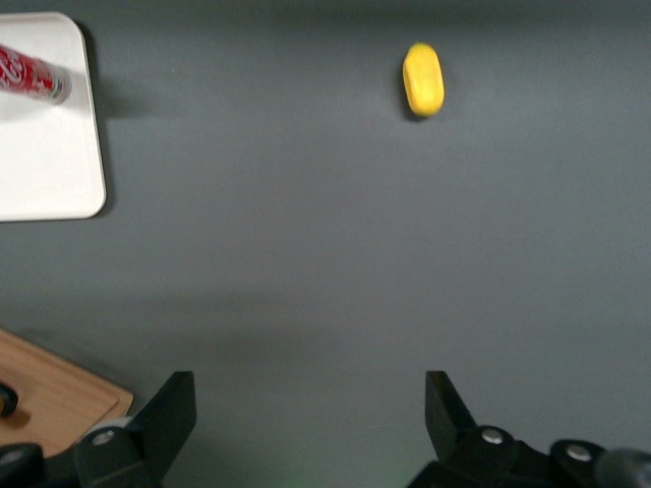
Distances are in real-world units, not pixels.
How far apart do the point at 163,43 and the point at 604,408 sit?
83.9 centimetres

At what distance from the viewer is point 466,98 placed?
52.7 cm

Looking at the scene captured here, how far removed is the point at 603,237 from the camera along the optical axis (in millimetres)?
558

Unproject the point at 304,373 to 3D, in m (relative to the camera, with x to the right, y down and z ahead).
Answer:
(-0.039, 0.196, 0.594)

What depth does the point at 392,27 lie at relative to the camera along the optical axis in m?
0.514

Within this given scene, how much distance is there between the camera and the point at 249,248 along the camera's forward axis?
56.2 cm

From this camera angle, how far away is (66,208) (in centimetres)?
55.4

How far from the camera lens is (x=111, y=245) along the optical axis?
56.2 cm

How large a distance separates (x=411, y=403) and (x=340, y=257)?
0.254 m

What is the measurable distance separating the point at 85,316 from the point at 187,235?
202mm

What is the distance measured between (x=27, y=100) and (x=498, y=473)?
680 mm

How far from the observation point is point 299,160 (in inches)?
21.33

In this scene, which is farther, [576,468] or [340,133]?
[340,133]

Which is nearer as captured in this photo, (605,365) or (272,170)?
(272,170)

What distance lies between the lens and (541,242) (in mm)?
560

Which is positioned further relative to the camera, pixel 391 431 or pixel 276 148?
pixel 391 431

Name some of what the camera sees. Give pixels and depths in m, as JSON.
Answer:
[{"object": "tray", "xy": [47, 162], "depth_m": 0.543}, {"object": "bottle", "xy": [32, 78], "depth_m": 0.454}]

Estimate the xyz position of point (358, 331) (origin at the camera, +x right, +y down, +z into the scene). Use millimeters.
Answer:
(42, 130, 583)
